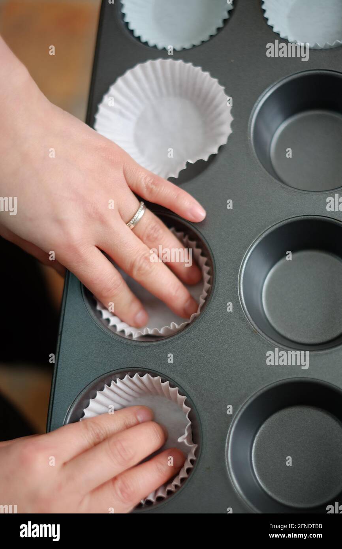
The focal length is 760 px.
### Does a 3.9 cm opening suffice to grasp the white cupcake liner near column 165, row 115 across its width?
no

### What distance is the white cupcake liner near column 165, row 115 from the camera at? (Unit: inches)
The depth is 16.0 in.

